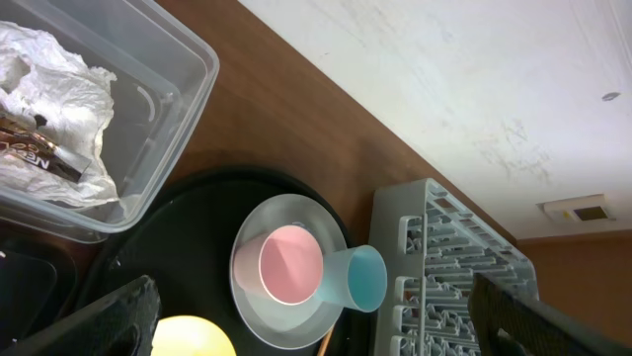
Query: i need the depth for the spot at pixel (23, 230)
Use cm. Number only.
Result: 25.6
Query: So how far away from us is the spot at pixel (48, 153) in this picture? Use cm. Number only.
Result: 25.3
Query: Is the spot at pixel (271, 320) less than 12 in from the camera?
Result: no
